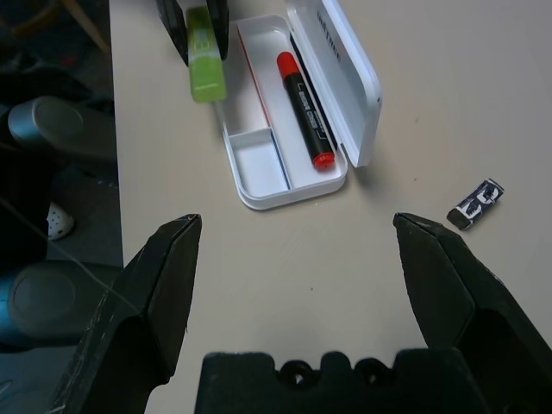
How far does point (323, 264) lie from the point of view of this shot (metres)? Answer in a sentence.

Point (323, 264) sits 0.242 m from the camera.

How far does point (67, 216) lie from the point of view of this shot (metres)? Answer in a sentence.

Point (67, 216) sits 1.102 m from the camera.

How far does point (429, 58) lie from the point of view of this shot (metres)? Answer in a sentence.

Point (429, 58) sits 0.324 m from the camera.

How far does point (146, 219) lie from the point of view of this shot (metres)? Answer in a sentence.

Point (146, 219) sits 0.258 m from the camera.

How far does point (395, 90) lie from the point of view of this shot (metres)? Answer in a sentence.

Point (395, 90) sits 0.309 m from the camera.

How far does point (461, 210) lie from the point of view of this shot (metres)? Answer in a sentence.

Point (461, 210) sits 0.243 m from the camera.

